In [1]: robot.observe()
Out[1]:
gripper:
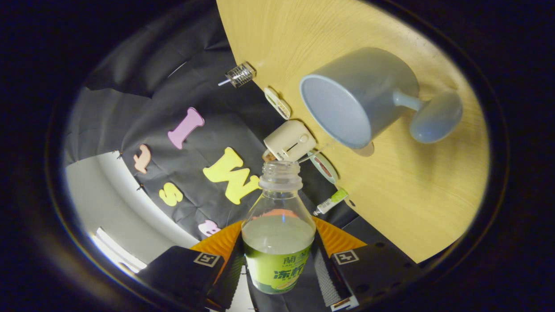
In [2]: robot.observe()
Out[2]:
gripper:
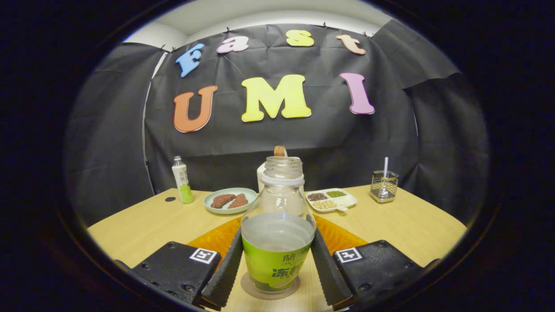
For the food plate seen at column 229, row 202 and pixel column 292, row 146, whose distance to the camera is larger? Pixel column 292, row 146
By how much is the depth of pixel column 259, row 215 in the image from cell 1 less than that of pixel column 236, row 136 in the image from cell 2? 56.6 cm
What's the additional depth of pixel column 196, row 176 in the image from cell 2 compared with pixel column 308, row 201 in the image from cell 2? 21.8 cm
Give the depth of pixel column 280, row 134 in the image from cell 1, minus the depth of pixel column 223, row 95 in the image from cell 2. -16.7 cm
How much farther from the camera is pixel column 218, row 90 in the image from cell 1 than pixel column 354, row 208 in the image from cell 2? 32.1 cm
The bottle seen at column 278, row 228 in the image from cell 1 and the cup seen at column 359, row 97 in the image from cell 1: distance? 11.0 cm
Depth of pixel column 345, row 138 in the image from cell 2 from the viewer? 63.5 cm
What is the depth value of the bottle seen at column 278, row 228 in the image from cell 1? 8.7 cm
